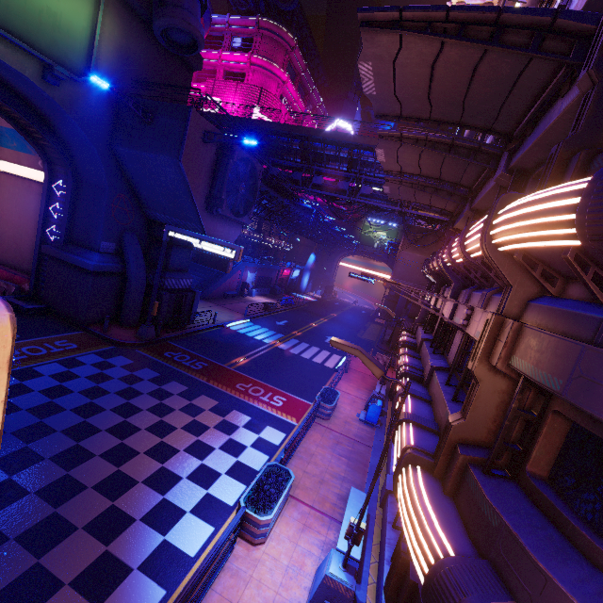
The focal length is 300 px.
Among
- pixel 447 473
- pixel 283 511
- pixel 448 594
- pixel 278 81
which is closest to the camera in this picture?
pixel 448 594

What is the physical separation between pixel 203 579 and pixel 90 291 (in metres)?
16.9

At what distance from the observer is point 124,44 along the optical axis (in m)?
16.1

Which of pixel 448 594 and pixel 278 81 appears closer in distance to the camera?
pixel 448 594

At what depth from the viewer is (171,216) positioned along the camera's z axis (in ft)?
64.1

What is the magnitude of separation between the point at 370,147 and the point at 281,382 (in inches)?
865

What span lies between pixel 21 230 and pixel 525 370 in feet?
94.1

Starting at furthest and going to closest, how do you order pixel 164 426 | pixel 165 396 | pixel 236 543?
1. pixel 165 396
2. pixel 164 426
3. pixel 236 543

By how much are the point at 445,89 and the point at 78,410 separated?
15855 millimetres

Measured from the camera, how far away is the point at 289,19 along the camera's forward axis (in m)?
43.0

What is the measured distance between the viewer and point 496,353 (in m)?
4.69

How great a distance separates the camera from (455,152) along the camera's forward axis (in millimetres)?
10609

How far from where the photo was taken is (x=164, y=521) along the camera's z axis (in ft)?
27.1

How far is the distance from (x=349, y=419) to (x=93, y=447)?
11.4 metres

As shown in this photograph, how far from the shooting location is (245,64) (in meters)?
42.7

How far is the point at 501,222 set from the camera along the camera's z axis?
14.7 ft

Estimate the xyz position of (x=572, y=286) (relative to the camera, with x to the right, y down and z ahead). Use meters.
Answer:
(3.66, -0.20, 4.07)

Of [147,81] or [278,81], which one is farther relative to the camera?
[278,81]

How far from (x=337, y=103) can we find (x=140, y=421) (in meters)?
69.2

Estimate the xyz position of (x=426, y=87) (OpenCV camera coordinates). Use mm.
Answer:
(3169, -5440, 7652)

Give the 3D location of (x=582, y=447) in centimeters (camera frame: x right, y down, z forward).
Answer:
(355, 184, 381)

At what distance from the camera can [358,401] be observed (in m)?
18.6

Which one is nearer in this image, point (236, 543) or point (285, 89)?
point (236, 543)
